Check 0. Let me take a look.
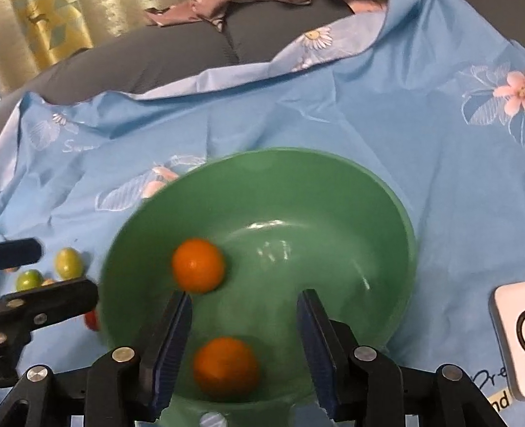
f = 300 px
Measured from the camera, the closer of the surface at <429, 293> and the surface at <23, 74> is the surface at <429, 293>.
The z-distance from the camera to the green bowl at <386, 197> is 183 millimetres.
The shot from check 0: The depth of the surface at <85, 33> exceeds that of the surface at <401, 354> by 631 millimetres.
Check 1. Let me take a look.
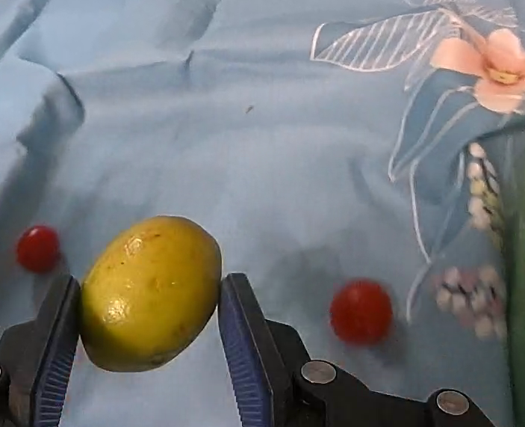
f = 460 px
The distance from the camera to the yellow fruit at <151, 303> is 106 millimetres.
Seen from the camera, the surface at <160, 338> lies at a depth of 106 millimetres.
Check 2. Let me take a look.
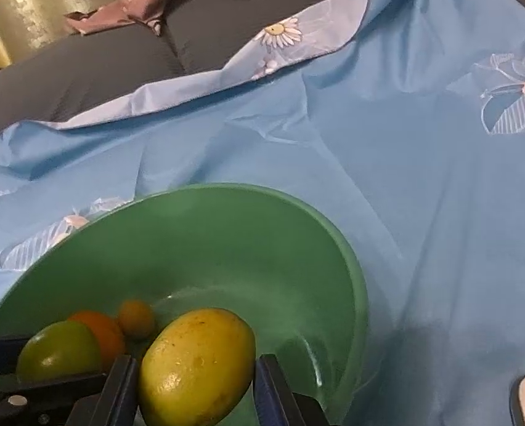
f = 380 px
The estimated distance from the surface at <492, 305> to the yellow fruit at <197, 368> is 200 millimetres.
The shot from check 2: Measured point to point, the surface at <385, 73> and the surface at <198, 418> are 522 millimetres apart.
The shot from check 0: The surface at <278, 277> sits 243 millimetres from the camera.
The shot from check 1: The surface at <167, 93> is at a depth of 305 millimetres.
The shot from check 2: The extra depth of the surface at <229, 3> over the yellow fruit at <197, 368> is 452 millimetres.
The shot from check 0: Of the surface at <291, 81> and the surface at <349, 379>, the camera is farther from the surface at <291, 81>.
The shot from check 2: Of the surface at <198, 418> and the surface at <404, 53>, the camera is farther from the surface at <404, 53>.
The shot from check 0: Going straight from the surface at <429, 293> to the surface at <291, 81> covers 466 millimetres.
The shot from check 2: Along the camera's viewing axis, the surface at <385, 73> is 502 millimetres out.
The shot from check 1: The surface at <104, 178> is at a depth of 285 millimetres.
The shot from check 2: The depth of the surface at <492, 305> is 208 millimetres.
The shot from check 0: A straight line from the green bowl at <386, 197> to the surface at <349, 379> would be 138 millimetres long.
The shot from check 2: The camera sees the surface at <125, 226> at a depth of 235 millimetres.
